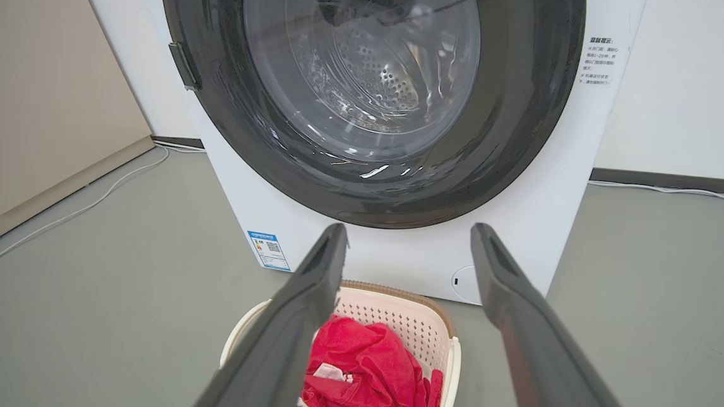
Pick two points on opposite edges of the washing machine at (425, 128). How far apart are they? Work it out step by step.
True size ≈ 63.2 cm
Edges: (197, 128), (604, 128)
Size in pixels = 604 - 197 = 407 px
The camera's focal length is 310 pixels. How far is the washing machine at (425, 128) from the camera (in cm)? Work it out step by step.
Distance from the camera = focal length * true size / size in pixels = 310 * 63.2 / 407 = 48.1 cm
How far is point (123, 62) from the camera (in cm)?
127.0
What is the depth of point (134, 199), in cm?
113.1
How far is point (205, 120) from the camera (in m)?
0.531
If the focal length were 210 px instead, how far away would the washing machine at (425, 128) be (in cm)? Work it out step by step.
Distance from the camera = focal length * true size / size in pixels = 210 * 63.2 / 407 = 32.6 cm
